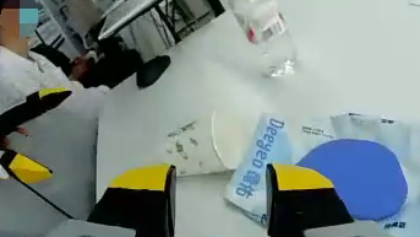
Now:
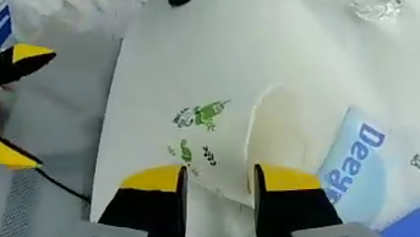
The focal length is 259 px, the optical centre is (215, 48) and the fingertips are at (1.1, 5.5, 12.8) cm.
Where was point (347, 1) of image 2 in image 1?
[262, 69]
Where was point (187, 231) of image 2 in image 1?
[176, 230]
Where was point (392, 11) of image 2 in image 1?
[289, 67]
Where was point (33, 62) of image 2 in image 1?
[53, 99]
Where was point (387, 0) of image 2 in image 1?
[284, 61]
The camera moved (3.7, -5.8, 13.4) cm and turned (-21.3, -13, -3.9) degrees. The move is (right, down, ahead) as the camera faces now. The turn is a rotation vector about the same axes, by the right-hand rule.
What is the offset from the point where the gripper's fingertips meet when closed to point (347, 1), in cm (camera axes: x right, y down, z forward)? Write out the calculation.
Same point in image 1: (262, 69)
Lens distortion: too large to triangulate
Estimated depth: about 22.3 cm
Right of the camera: about 12.7 cm
Down from the camera: about -4.5 cm
Offset = (right, down, depth) - fingertips = (12.7, -4.5, 22.3) - (1.1, 5.5, 12.8) = (11.6, -10.0, 9.5) cm
Would closing now pinch that exact spot? no
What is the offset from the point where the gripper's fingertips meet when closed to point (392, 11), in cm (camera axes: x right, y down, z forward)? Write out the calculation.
Same point in image 1: (289, 67)
Lens distortion: too large to triangulate
Estimated depth: about 17.3 cm
Right of the camera: about 14.4 cm
Down from the camera: about -3.0 cm
Offset = (right, down, depth) - fingertips = (14.4, -3.0, 17.3) - (1.1, 5.5, 12.8) = (13.3, -8.5, 4.5) cm
Would closing now pinch that exact spot? no
